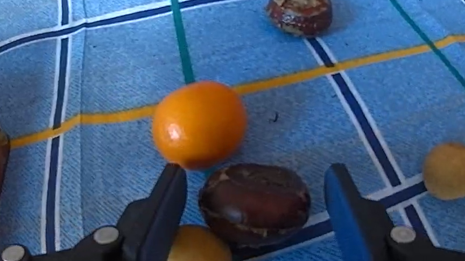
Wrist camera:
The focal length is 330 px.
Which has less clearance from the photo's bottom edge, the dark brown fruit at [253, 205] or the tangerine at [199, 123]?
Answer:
The dark brown fruit.
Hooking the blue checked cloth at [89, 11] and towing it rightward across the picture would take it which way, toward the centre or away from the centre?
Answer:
Toward the centre.
